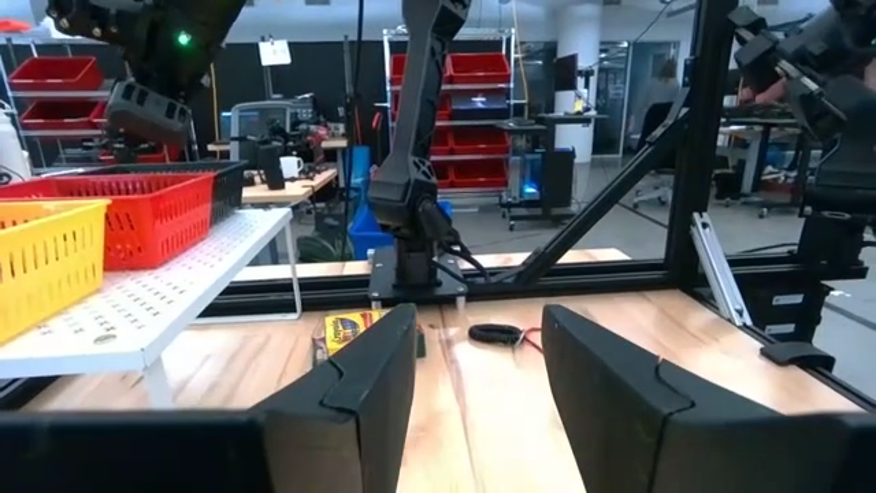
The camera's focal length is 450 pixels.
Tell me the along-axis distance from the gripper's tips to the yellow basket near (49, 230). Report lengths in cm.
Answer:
13.0
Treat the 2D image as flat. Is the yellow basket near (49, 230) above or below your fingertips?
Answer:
above
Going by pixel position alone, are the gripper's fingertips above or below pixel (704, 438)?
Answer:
above
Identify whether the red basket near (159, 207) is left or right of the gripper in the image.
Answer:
left
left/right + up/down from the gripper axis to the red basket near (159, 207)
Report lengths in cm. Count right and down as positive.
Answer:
(-21.2, 2.3)
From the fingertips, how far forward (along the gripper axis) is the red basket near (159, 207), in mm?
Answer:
208
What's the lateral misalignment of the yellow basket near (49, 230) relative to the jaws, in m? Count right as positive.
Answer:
-0.224
